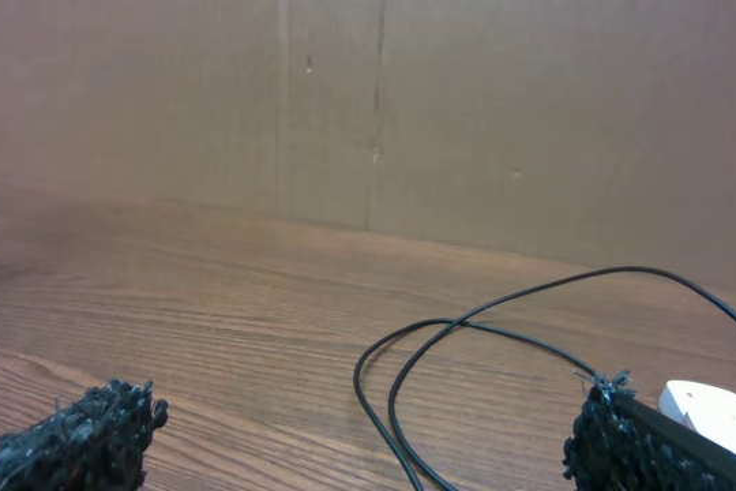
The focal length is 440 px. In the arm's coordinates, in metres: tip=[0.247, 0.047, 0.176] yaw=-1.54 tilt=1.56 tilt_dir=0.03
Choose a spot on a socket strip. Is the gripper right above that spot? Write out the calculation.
Socket strip: at (720, 408)
Going straight down, the gripper lands: below the picture
Offset right in the picture ≈ 0.266 m
Offset up in the picture ≈ 0.171 m
Picture right, in the arm's axes = (cos(yaw), sin(yaw)) = (cos(-1.54), sin(-1.54)) = (0.031, -1.000)
Picture up, in the arm's axes = (-sin(yaw), cos(yaw)) = (1.000, 0.031)
Move = offset right * picture right + offset up * picture up = 0.266 * (0.031, -1.000) + 0.171 * (1.000, 0.031) = (0.179, -0.261) m
Goal = tip + move = (0.247, 0.047) + (0.179, -0.261) = (0.426, -0.214) m
Distance to move = sqrt(0.179^2 + (-0.261)^2) = 0.316 m
Lined up (within 0.02 m)? 0.316 >= 0.02, so no
